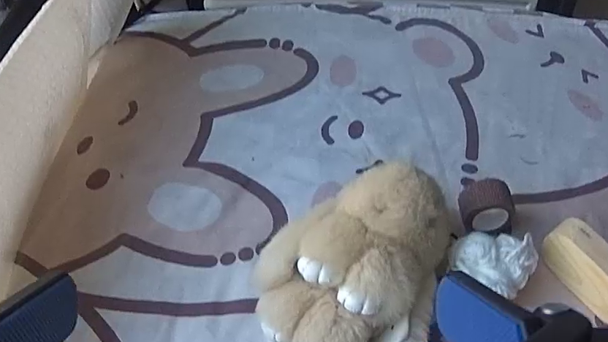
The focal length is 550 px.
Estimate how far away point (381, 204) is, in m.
0.35
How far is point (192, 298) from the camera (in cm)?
39.6
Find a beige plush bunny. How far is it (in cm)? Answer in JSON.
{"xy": [345, 280], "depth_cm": 33.1}
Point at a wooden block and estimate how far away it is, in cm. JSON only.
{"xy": [576, 253], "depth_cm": 34.6}
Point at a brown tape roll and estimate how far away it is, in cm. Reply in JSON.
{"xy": [487, 201], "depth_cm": 38.2}
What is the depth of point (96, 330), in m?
0.39
